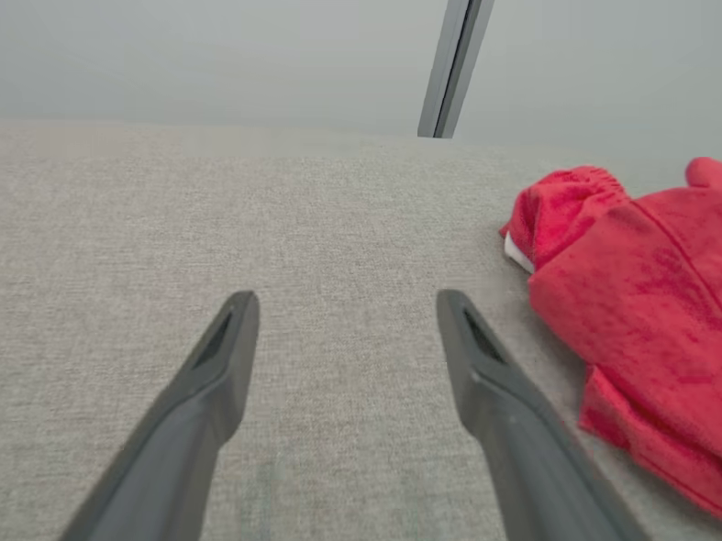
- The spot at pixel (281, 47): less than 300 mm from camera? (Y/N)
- N
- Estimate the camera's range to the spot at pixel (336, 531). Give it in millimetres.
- ~136 mm
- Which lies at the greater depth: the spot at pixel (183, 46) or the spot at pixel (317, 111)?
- the spot at pixel (317, 111)
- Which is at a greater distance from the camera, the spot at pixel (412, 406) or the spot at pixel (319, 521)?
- the spot at pixel (412, 406)
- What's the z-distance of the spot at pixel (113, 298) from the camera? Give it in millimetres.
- ~190 mm
